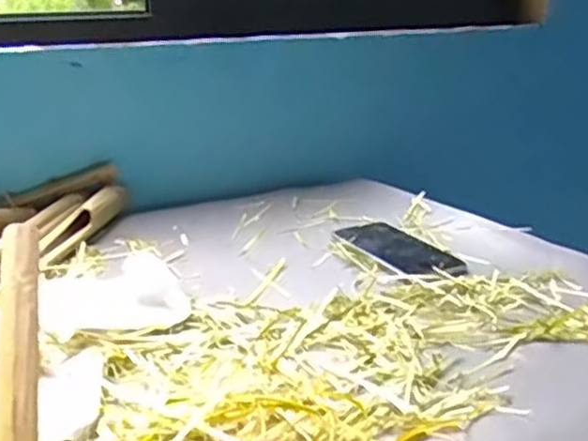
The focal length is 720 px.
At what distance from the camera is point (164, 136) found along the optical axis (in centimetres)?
105.7

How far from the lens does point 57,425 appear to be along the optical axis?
1.550ft

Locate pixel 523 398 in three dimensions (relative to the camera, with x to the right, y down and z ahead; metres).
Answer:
(0.157, 0.122, 0.489)

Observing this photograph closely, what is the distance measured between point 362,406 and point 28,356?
0.22m

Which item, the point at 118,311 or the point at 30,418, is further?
the point at 118,311

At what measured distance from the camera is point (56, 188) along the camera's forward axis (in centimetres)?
90.7

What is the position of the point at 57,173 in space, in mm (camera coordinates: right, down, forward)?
(-299, -60, 913)

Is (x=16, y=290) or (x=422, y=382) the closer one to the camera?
(x=16, y=290)

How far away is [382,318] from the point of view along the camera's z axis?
24.04 inches

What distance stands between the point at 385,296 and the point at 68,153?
0.48 metres

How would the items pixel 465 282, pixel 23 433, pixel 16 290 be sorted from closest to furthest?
pixel 23 433 → pixel 16 290 → pixel 465 282

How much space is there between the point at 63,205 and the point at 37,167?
0.06 m

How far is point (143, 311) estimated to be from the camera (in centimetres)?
62.8

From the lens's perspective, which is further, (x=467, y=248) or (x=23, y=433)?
(x=467, y=248)

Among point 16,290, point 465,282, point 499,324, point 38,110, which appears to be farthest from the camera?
point 38,110

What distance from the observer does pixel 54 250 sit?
767 millimetres

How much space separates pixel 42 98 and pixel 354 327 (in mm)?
513

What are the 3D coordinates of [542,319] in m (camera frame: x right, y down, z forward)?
(0.212, 0.085, 0.611)

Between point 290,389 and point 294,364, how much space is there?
0.126 ft

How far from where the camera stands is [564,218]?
1.73 meters

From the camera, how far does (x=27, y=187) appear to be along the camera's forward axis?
0.90 m

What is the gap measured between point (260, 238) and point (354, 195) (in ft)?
0.67

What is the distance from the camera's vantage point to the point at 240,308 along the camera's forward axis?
641mm
